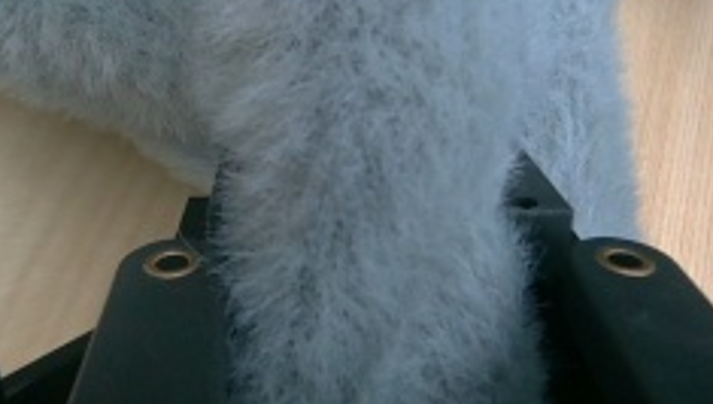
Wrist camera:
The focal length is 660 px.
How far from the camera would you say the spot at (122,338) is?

2.5 inches

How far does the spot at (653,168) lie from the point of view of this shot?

7.8 inches

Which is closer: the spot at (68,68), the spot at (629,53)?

the spot at (68,68)

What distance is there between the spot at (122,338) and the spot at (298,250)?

0.8 inches

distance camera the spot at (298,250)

2.9 inches

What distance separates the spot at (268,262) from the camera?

2.9 inches

